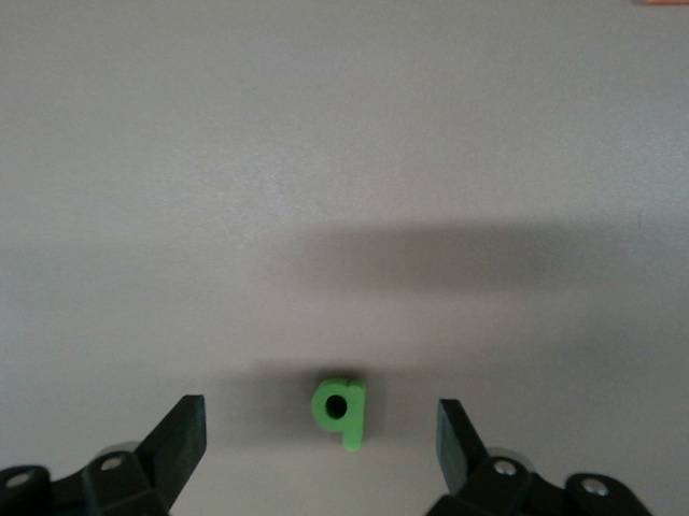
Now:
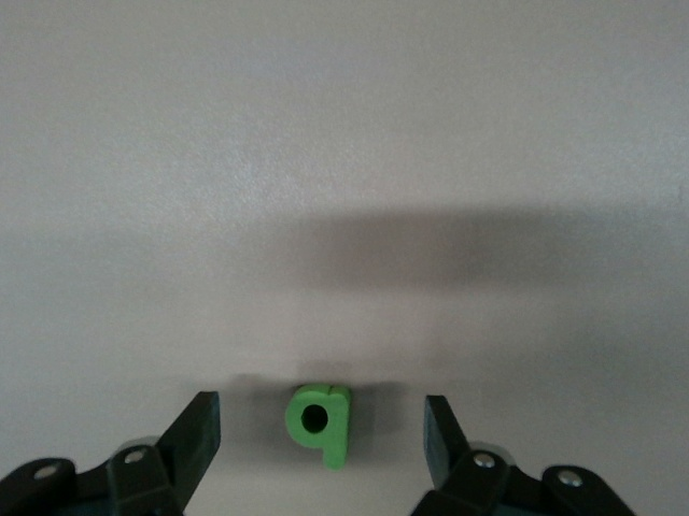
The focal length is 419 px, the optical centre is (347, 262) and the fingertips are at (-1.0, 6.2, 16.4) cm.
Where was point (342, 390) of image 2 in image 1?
[359, 382]
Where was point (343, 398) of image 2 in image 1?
[360, 388]
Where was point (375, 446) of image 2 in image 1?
[387, 429]
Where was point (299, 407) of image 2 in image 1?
[323, 398]
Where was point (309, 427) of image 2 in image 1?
[331, 414]
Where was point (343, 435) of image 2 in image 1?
[361, 420]
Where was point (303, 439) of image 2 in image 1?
[325, 424]
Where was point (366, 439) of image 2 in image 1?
[380, 423]
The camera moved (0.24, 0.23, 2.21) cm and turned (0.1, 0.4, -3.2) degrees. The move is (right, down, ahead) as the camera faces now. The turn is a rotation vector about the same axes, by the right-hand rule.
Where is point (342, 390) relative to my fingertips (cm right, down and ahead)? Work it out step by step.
Match in image 1: (359, 382)
Lens distortion: small
Corrected for the turn = (359, 382) rotated by (-0.1, -0.4, 3.2) degrees = (349, 383)
Parallax in x = 349 − 342 = 7 px, too small to triangulate
Estimated depth ≈ 16.3 cm
Right of the camera = (x − centre x) × depth / focal length = (342 − 347) × 16.3 / 419 = -0.2 cm
Down from the camera = (y − centre y) × depth / focal length = (390 − 262) × 16.3 / 419 = 5.0 cm
From the fingertips = (right, down, depth) − fingertips = (-0.2, 5.0, 16.3) − (-1.0, 6.2, 16.4) = (0.8, -1.2, -0.1) cm
Between the fingers? maybe
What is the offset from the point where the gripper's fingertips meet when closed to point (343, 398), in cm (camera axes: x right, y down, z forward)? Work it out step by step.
Match in image 1: (360, 388)
Lens distortion: small
Corrected for the turn = (360, 388) rotated by (-0.1, -0.4, 3.2) degrees = (350, 389)
Parallax in y = 389 − 398 = -9 px, too small to triangulate
Estimated depth ≈ 16.0 cm
Right of the camera = (x − centre x) × depth / focal length = (343 − 347) × 16.0 / 419 = -0.2 cm
Down from the camera = (y − centre y) × depth / focal length = (398 − 262) × 16.0 / 419 = 5.2 cm
From the fingertips = (right, down, depth) − fingertips = (-0.2, 5.2, 16.0) − (-1.0, 6.2, 16.4) = (0.8, -1.0, -0.4) cm
Between the fingers? maybe
